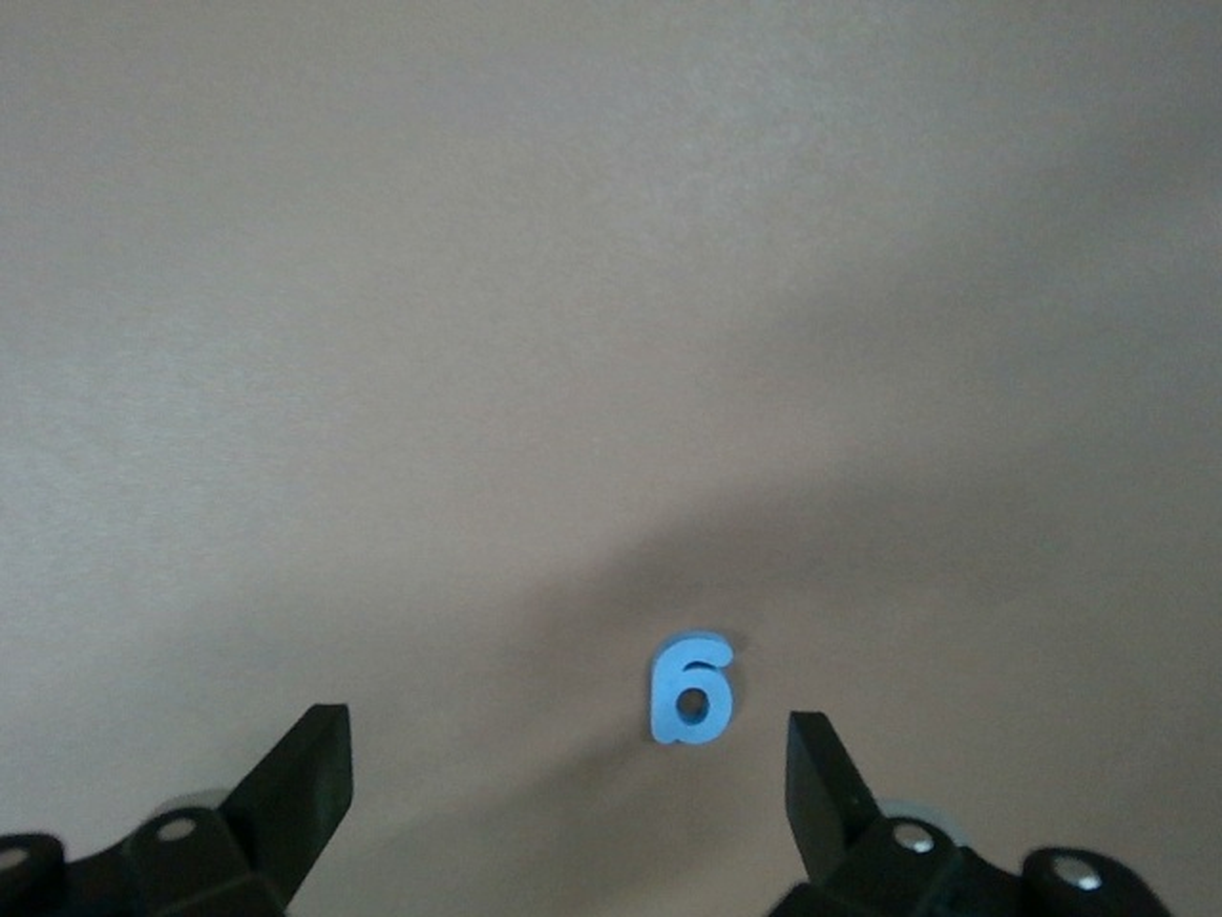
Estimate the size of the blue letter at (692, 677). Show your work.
True size ≈ 3.4 cm
Edges: (692, 631), (692, 744)
Size in the image = 744 - 631 = 113 px
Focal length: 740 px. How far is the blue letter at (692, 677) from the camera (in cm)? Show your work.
Depth = focal length · true size / size in the image = 740 · 3.4 / 113 = 22.3 cm
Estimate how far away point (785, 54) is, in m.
0.203
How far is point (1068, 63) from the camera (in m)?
0.206
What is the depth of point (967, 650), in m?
0.227
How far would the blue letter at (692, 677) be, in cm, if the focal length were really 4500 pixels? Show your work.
Depth = focal length · true size / size in the image = 4500 · 3.4 / 113 = 135.4 cm
